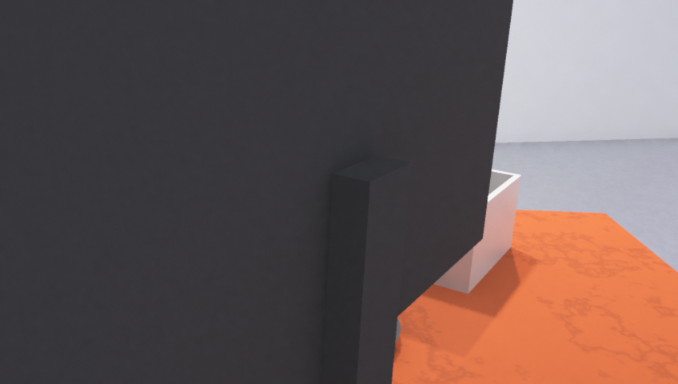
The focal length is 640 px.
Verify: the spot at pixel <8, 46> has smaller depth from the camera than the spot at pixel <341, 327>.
yes
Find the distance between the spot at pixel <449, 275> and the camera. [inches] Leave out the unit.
34.0
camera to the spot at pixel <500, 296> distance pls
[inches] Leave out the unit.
33.6
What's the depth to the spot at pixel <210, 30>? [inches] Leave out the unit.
10.4
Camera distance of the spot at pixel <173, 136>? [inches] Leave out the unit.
10.2
